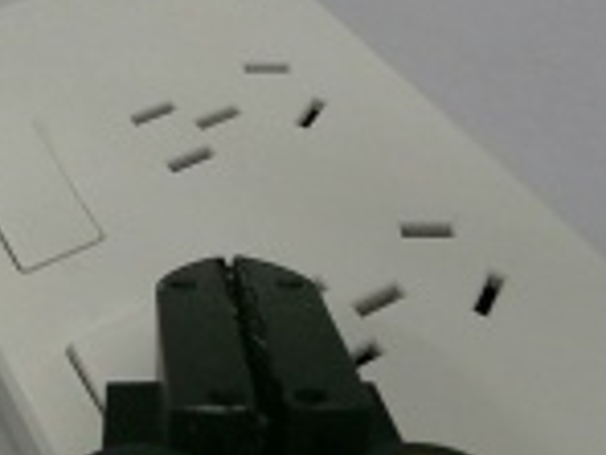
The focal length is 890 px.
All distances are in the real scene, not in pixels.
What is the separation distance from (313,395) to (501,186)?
0.076 m

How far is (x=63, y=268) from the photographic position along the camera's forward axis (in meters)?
0.126

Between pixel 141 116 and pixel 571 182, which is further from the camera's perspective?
pixel 571 182

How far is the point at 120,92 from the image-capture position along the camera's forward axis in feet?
0.499

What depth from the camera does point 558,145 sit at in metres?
0.191

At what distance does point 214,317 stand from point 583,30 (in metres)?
0.153

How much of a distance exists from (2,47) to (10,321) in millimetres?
62

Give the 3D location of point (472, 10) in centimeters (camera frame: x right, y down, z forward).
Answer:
(3.8, -5.0, 21.8)

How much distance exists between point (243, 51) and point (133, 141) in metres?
0.030

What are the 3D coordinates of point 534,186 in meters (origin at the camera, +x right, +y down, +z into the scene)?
(0.043, -0.008, 0.182)

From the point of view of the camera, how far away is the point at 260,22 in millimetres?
167

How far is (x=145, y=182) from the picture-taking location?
13.8cm

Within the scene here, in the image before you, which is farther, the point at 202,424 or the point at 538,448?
the point at 538,448

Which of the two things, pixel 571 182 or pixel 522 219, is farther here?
pixel 571 182

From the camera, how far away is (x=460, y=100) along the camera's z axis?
0.197 metres

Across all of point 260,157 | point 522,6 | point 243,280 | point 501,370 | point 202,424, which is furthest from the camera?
point 522,6

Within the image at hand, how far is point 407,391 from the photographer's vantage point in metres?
0.119

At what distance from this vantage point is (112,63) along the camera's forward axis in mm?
157

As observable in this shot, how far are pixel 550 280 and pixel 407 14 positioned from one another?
100 mm

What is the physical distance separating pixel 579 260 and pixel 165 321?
7.1 centimetres

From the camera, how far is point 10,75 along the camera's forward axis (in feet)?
0.501

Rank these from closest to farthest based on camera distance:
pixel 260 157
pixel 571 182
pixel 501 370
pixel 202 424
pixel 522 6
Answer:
pixel 202 424, pixel 501 370, pixel 260 157, pixel 571 182, pixel 522 6

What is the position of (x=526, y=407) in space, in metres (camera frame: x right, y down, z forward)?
(0.028, 0.023, 0.120)
